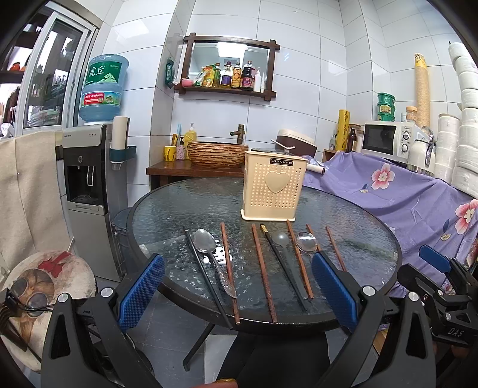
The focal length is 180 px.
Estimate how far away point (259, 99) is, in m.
1.276
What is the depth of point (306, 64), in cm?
117.8
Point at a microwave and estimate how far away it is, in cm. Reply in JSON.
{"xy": [389, 140], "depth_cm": 79.0}
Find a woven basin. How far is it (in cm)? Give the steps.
Pixel: (220, 155)
Opposite edges: (216, 167), (218, 142)
Apparent size = sqrt((218 - 216)^2 + (167 - 142)^2) = 25 px
Actual size ≈ 14.2 cm
Distance = focal length * actual size / apparent size = 180 * 14.2 / 25 = 102.2 cm
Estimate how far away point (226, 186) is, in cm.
72.3
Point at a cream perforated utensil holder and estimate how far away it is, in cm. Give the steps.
Pixel: (272, 177)
Opposite edges: (243, 185), (301, 189)
Apparent size = sqrt((301 - 243)^2 + (189 - 185)^2) = 58 px
Actual size ≈ 13.7 cm
Distance = focal length * actual size / apparent size = 180 * 13.7 / 58 = 42.5 cm
